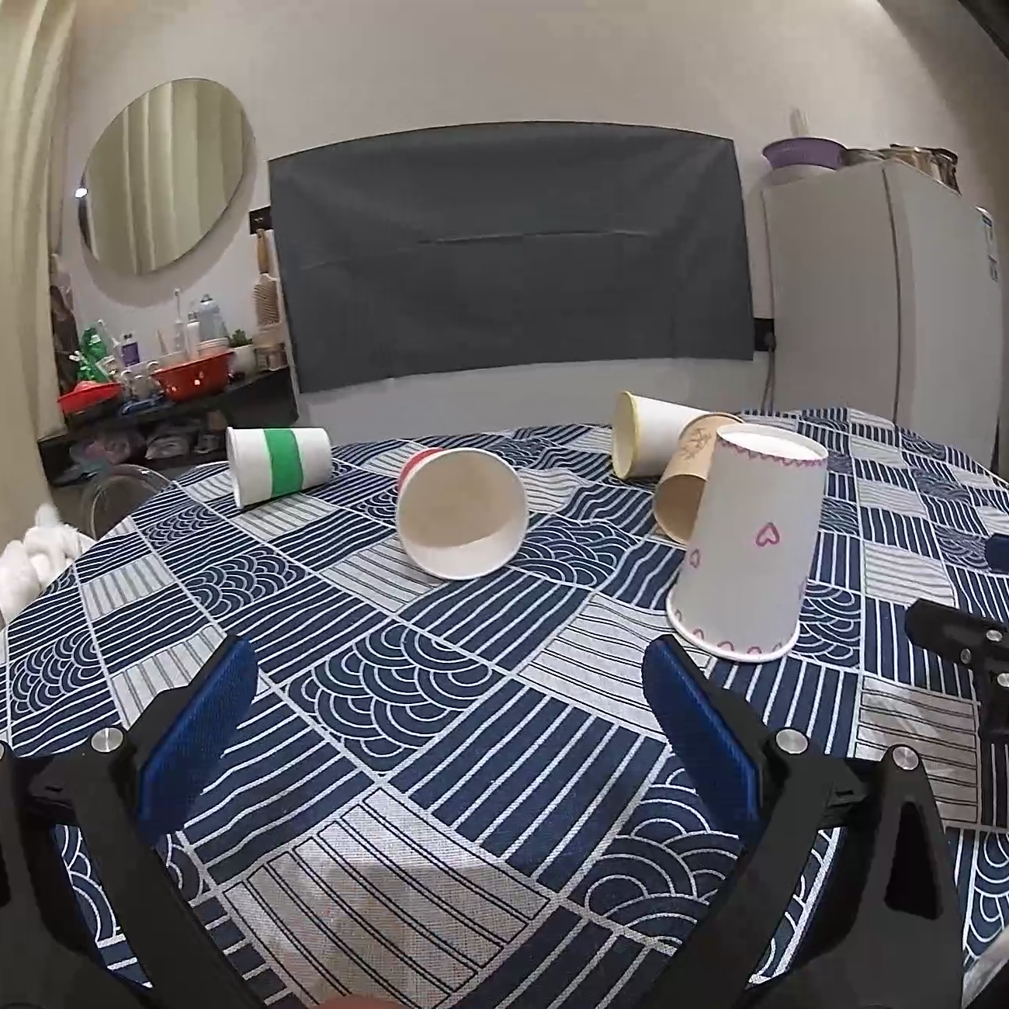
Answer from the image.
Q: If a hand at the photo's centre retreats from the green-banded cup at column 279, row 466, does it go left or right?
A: Right
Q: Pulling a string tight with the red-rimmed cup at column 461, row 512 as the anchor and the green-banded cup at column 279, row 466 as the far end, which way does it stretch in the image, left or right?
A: Left
